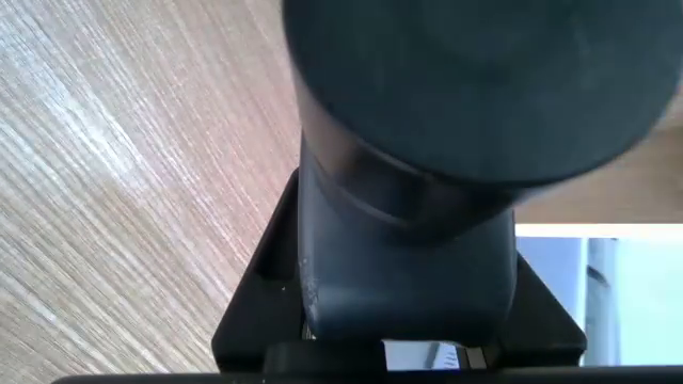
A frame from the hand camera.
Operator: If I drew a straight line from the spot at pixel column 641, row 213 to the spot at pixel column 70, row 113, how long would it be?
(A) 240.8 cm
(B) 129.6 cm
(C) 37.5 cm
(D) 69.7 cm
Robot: (C) 37.5 cm
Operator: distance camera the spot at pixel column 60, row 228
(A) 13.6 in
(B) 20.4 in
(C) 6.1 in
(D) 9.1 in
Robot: (C) 6.1 in
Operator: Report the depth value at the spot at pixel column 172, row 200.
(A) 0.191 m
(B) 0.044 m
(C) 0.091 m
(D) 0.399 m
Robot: (A) 0.191 m
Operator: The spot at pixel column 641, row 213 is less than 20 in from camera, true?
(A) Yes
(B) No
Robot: (A) Yes
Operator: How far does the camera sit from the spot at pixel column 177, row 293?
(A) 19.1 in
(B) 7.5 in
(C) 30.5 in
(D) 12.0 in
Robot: (B) 7.5 in
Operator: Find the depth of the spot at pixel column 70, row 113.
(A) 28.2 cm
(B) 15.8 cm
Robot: (B) 15.8 cm
